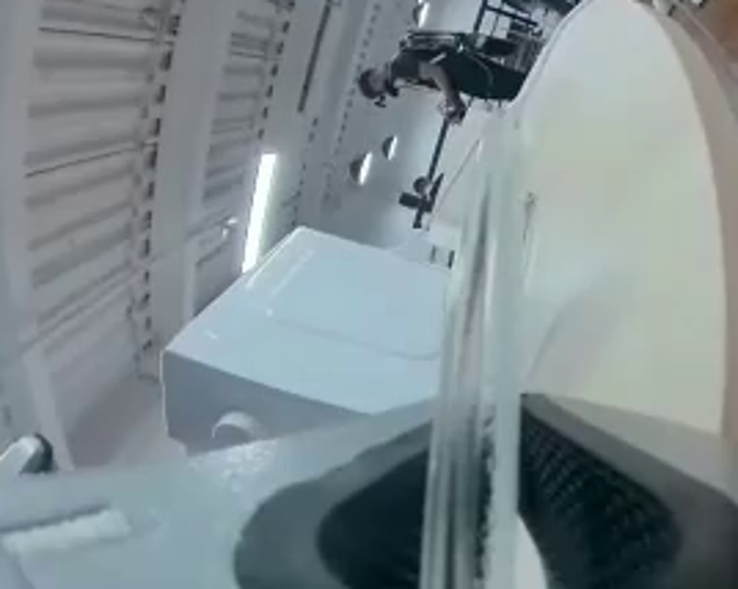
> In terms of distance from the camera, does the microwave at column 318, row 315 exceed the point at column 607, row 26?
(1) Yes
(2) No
1
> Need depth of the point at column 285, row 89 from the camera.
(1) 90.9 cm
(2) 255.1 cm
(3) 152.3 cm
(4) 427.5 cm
4
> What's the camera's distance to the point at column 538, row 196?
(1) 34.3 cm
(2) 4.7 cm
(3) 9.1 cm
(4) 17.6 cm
1
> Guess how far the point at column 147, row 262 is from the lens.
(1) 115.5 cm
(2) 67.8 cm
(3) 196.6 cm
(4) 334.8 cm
4
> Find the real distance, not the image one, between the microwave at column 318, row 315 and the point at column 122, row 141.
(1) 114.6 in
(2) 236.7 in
1
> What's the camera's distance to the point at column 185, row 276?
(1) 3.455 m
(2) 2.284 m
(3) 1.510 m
1
